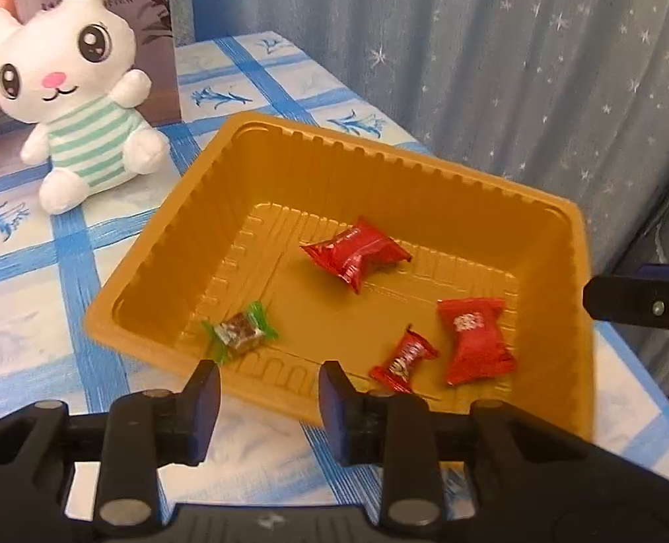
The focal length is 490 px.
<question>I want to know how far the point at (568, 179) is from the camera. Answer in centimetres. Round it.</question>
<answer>110cm</answer>
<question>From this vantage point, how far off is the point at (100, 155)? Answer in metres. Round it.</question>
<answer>0.34m</answer>
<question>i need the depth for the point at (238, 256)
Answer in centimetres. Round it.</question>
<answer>35cm</answer>
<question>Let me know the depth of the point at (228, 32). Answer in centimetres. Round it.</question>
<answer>63cm</answer>
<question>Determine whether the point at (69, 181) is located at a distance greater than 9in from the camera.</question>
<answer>Yep</answer>
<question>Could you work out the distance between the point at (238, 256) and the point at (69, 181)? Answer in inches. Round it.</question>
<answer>6in</answer>
